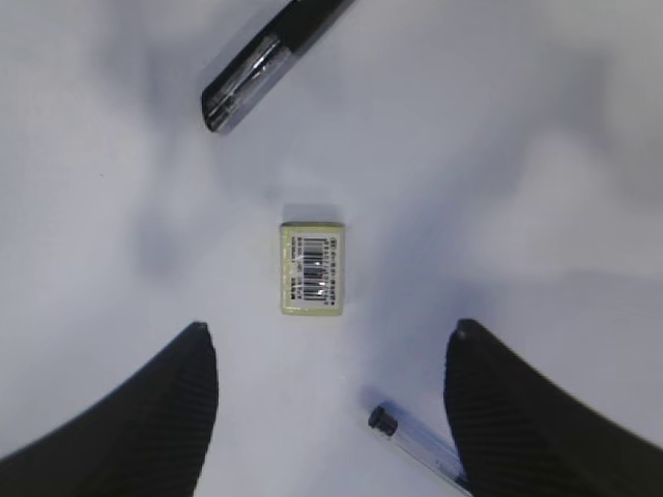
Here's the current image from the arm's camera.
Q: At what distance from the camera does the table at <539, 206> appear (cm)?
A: 17.6 centimetres, roughly.
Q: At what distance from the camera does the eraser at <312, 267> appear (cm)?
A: 17.4 centimetres, roughly.
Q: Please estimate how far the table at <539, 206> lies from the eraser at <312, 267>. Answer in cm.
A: Just about 8.1 centimetres.
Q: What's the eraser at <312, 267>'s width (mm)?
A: 22 millimetres
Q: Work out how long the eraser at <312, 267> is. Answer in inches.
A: Maybe 1.3 inches.
